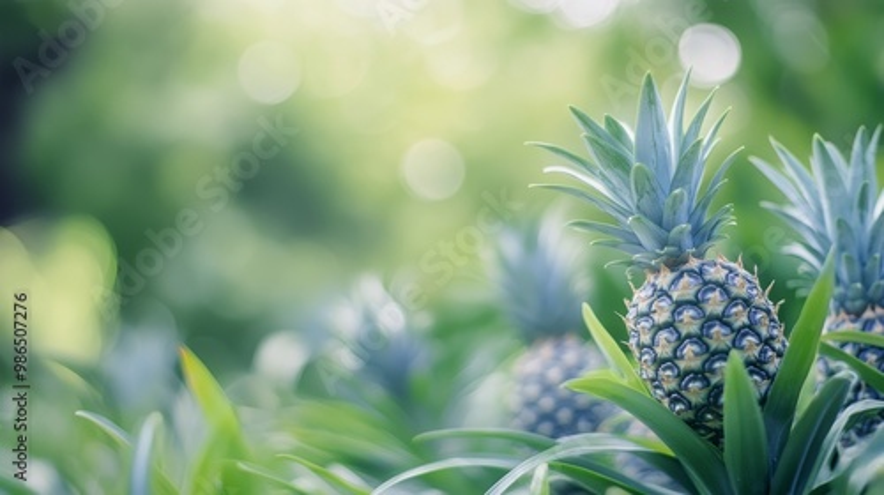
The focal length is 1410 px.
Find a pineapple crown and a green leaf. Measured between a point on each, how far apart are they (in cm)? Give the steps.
Pineapple crown: at (649, 181), depth ~ 105.1 cm
Green leaf: at (796, 363), depth ~ 100.4 cm
Gap in the image plane ~ 16.4 cm
Depth gap = 105.1 - 100.4 = 4.7 cm
Distance = sqrt(gap in the image plane**2 + depth gap**2) = sqrt(16.4**2 + 4.7**2) = 17.1 cm
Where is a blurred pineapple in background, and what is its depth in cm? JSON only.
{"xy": [547, 327], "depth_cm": 158.5}
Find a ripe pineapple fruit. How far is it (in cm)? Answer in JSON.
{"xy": [676, 260], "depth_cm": 107.7}
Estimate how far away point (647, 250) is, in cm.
108.2
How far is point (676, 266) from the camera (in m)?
1.078
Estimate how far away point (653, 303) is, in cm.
106.4
